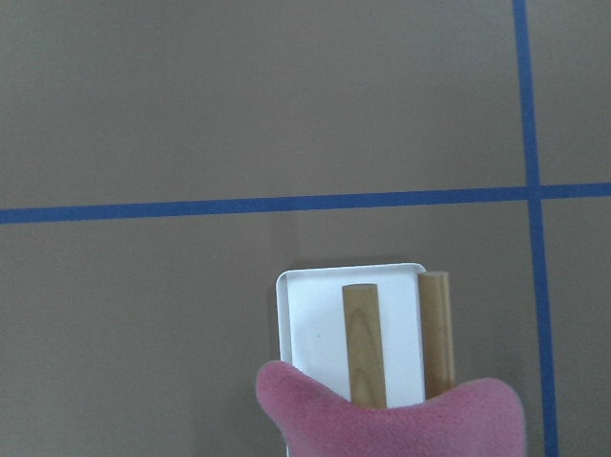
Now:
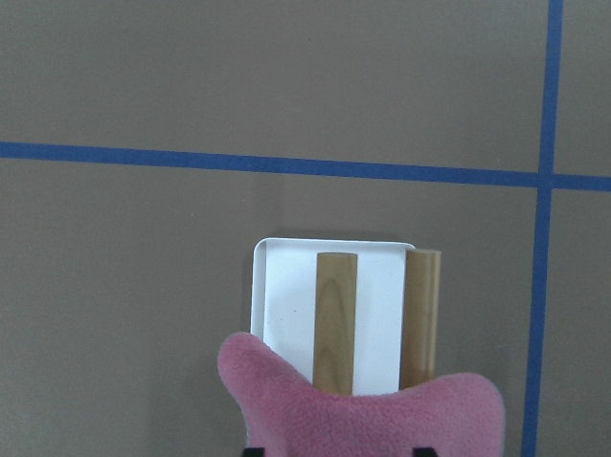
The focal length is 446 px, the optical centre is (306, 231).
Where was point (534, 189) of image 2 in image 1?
[525, 202]
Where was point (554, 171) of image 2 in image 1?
[541, 183]
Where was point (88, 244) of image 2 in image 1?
[123, 294]
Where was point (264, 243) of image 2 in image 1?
[285, 276]
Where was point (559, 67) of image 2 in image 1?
[534, 89]
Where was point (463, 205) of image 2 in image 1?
[462, 222]
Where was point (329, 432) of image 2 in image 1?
[371, 441]
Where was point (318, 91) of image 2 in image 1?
[319, 133]
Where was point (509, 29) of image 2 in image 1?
[484, 60]
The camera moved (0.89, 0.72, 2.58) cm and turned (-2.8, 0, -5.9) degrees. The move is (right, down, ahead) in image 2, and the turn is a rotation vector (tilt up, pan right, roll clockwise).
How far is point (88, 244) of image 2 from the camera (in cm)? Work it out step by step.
Same point in image 1: (123, 294)
Lens distortion: small
Without the rotation = (123, 294) rotated by (2.8, 0, 5.9) degrees = (119, 253)
Shift in x = 119 − 88 = 31 px
Pixels from centre = 119 − 306 = -187 px
Depth = (focal length × move right − pixels from centre × move ahead) / shift = (446 × 0.89 − (-187) × 2.58) / 31 = (396.94 − (-482.46)) / 31 = 879.4 / 31 = 28.4 cm
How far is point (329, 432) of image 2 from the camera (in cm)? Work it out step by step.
Same point in image 1: (371, 441)
Lens distortion: small
Without the rotation = (371, 441) rotated by (2.8, 0, 5.9) degrees = (349, 420)
Shift in x = 349 − 329 = 20 px
Pixels from centre = 349 − 306 = 43 px
Depth = (focal length × move right − pixels from centre × move ahead) / shift = (446 × 0.89 − 43 × 2.58) / 20 = (396.94 − 110.94) / 20 = 286 / 20 = 14.3 cm
